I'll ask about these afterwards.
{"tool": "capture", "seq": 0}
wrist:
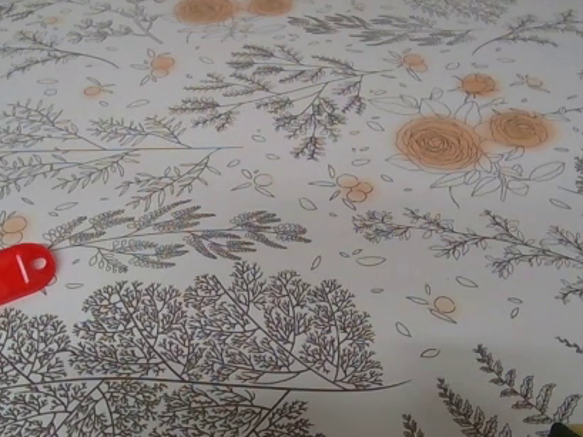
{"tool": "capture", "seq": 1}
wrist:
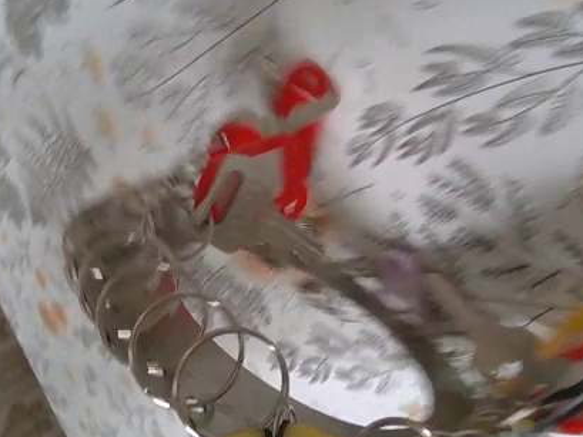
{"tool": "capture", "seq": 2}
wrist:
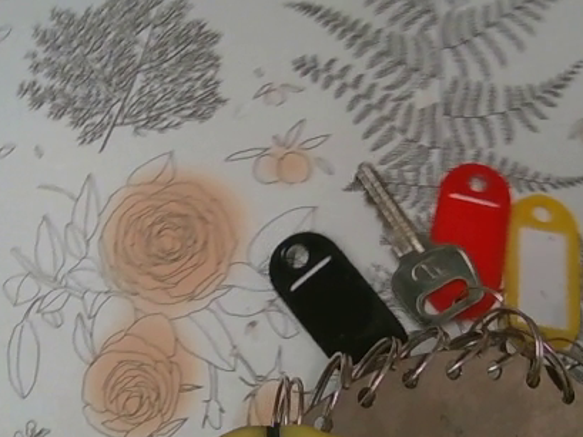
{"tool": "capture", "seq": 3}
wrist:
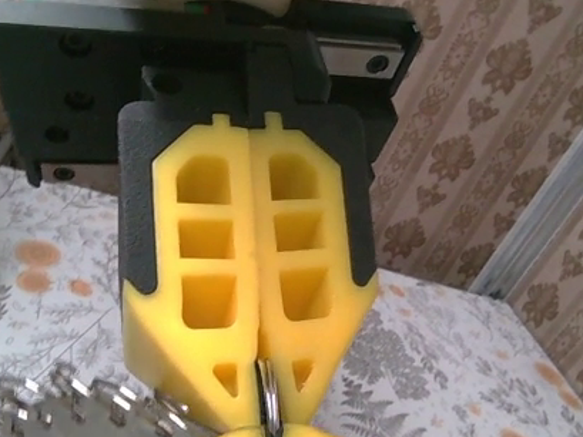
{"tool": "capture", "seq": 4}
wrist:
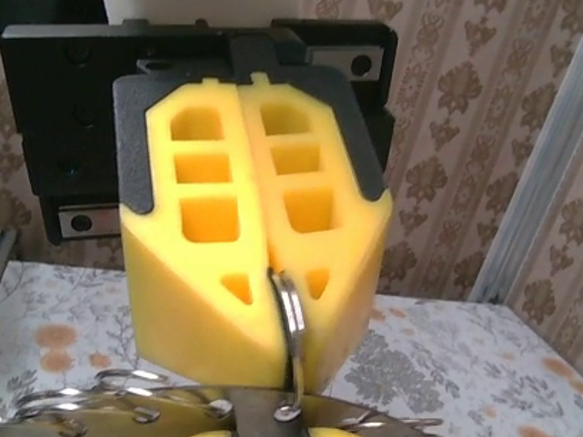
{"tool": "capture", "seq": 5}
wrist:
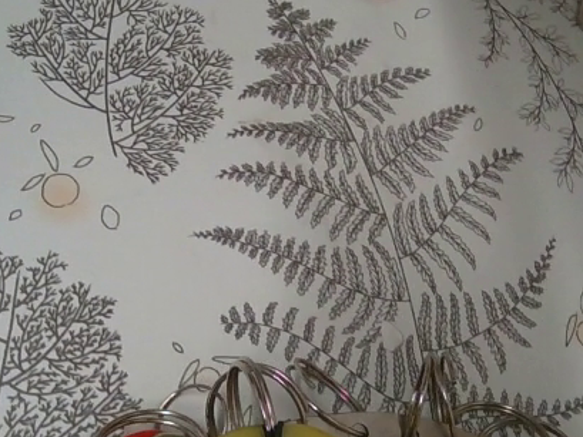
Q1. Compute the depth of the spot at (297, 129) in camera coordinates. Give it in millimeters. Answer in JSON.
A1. {"result_mm": 156}

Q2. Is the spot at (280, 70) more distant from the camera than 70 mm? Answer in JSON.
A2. {"result": true}

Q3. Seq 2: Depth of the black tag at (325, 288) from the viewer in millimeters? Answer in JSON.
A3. {"result_mm": 155}

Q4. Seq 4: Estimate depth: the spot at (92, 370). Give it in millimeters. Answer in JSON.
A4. {"result_mm": 494}

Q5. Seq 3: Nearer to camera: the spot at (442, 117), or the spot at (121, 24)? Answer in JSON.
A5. {"result": "spot at (121, 24)"}

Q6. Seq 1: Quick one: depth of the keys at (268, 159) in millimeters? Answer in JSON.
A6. {"result_mm": 231}

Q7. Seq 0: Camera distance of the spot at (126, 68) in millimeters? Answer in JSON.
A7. {"result_mm": 310}

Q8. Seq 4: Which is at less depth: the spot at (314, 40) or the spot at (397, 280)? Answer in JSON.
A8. {"result": "spot at (314, 40)"}

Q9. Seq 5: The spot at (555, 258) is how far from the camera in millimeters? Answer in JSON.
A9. {"result_mm": 161}

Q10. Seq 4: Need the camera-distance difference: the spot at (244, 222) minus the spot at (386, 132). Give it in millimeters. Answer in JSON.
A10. {"result_mm": -64}

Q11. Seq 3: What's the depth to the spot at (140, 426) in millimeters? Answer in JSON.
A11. {"result_mm": 96}

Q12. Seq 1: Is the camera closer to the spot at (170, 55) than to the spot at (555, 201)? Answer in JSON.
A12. {"result": false}

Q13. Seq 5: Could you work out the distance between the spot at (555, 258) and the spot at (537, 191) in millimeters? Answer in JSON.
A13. {"result_mm": 21}

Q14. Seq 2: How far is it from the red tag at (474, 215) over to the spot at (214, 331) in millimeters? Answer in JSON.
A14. {"result_mm": 84}

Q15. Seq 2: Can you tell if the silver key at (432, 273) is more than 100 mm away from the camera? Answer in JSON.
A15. {"result": true}

